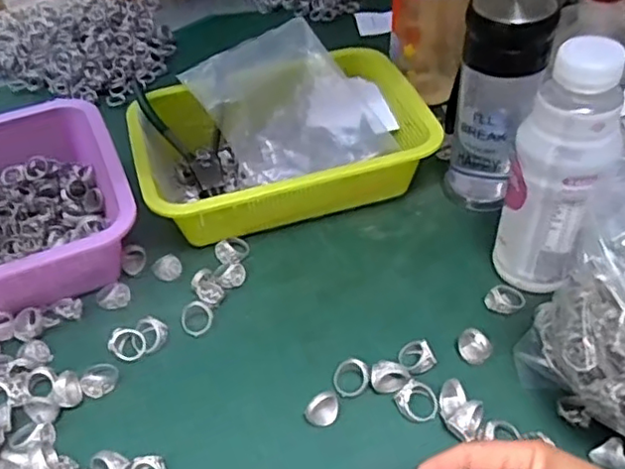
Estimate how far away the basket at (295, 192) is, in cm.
61.0
